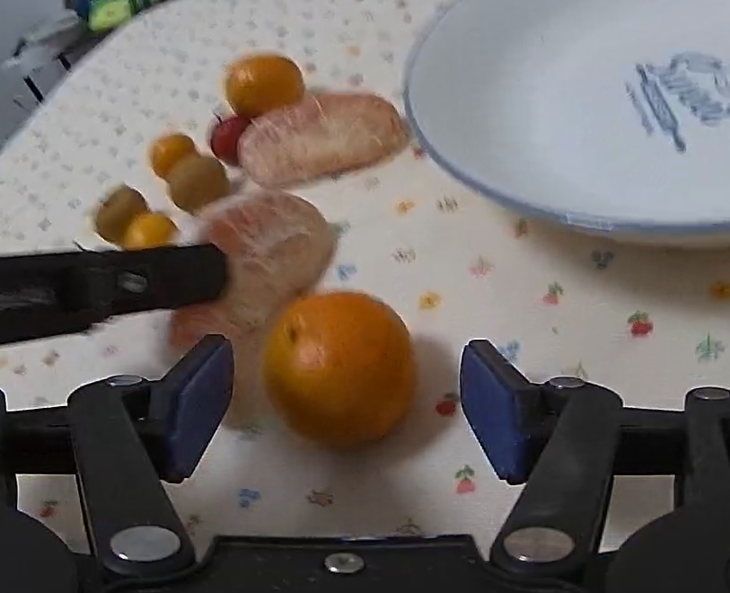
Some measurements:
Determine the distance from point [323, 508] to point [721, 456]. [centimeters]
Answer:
~11.9cm
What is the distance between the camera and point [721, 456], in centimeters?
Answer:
~7.4cm
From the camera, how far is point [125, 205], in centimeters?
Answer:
~29.0cm
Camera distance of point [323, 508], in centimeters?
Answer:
~17.4cm
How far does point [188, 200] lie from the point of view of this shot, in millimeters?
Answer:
~287mm
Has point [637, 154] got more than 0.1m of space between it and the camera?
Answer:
Yes
